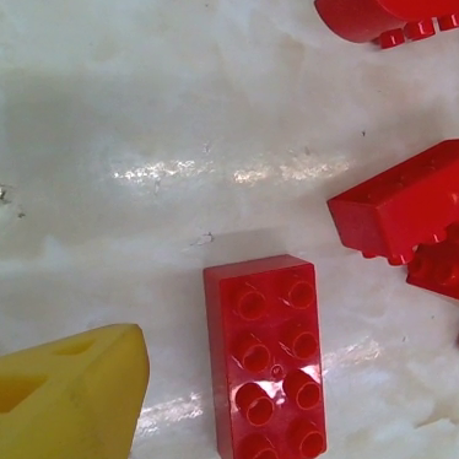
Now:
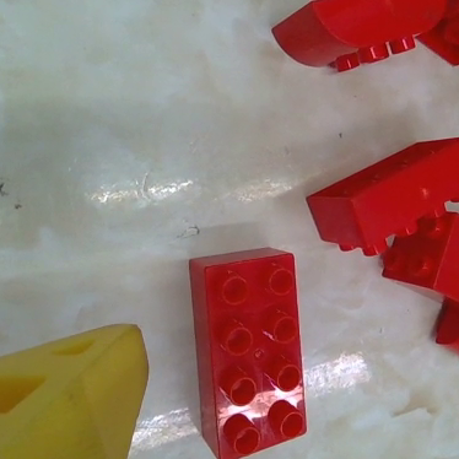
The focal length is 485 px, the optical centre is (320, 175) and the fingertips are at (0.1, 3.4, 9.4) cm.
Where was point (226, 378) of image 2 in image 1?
[243, 396]
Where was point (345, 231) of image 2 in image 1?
[369, 239]
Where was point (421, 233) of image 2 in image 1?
[450, 240]
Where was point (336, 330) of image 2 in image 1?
[358, 339]
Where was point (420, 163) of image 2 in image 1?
[450, 167]
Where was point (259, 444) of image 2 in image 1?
out of view
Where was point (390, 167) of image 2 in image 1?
[417, 169]
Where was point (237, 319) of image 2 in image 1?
[254, 334]
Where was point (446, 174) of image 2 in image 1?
out of view
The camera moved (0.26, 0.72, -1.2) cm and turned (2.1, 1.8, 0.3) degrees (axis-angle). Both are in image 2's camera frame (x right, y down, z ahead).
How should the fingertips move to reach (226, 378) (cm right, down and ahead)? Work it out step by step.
Same point in image 1: (243, 396)
Lens distortion: small
Without the rotation = (243, 396) rotated by (-2.1, -1.8, -0.3) degrees = (227, 420)
Shift in y = 420 − 378 = 42 px
Pixels from centre = 420 − 175 = 245 px
Depth = (focal length × move down − pixels from centre × move ahead) / shift = (485 × 0.72 − 245 × (-1.2)) / 42 = (349.2 − (-294)) / 42 = 643.2 / 42 = 15.3 cm
Right of the camera = (x − centre x) × depth / focal length = (226 − 320) × 15.3 / 485 = -3.0 cm
Down from the camera = (y − centre y) × depth / focal length = (378 − 175) × 15.3 / 485 = 6.4 cm
From the fingertips = (right, down, depth) − fingertips = (-3.0, 6.4, 15.3) − (0.1, 3.4, 9.4) = (-3.1, 3.0, 5.9) cm
Would the fingertips close on that exact spot? no
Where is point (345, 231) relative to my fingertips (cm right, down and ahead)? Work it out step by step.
Same point in image 1: (369, 239)
Lens distortion: small
Without the rotation = (369, 239) rotated by (-2.1, -1.8, -0.3) degrees = (354, 257)
Shift in y = 257 − 231 = 26 px
Pixels from centre = 257 − 175 = 82 px
Depth = (focal length × move down − pixels from centre × move ahead) / shift = (485 × 0.72 − 82 × (-1.2)) / 26 = (349.2 − (-98.4)) / 26 = 447.6 / 26 = 17.2 cm
Right of the camera = (x − centre x) × depth / focal length = (345 − 320) × 17.2 / 485 = 0.9 cm
Down from the camera = (y − centre y) × depth / focal length = (231 − 175) × 17.2 / 485 = 2.0 cm
From the fingertips = (right, down, depth) − fingertips = (0.9, 2.0, 17.2) − (0.1, 3.4, 9.4) = (0.8, -1.4, 7.8) cm
Would the fingertips close on that exact spot? no
